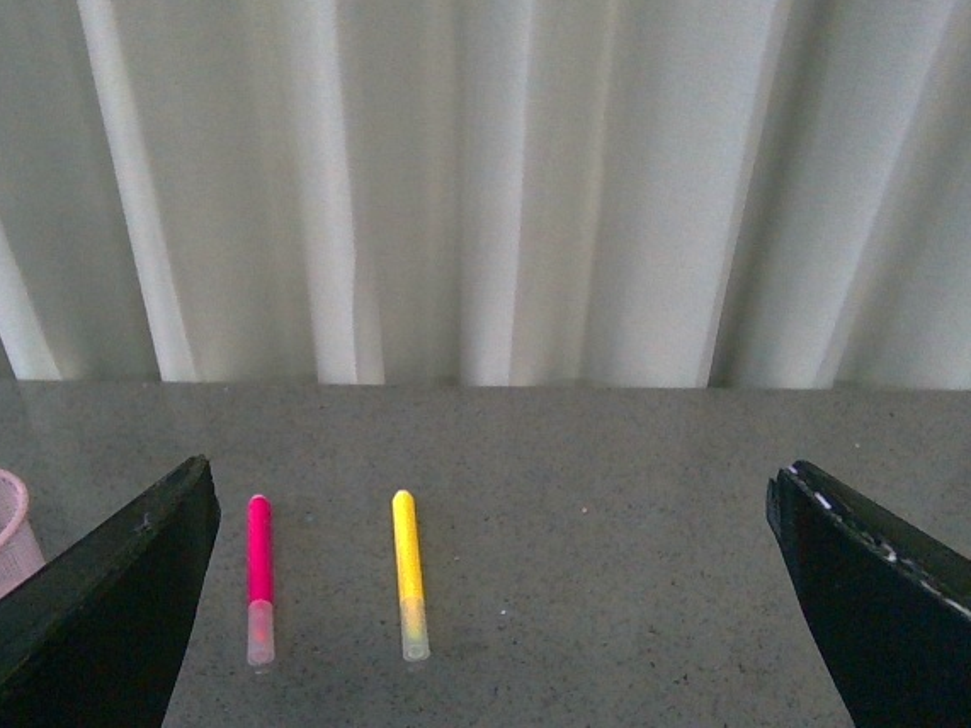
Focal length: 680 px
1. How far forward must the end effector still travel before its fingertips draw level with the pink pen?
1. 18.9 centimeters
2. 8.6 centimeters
1
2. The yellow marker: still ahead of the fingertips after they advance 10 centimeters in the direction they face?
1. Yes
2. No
1
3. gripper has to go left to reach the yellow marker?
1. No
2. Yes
2
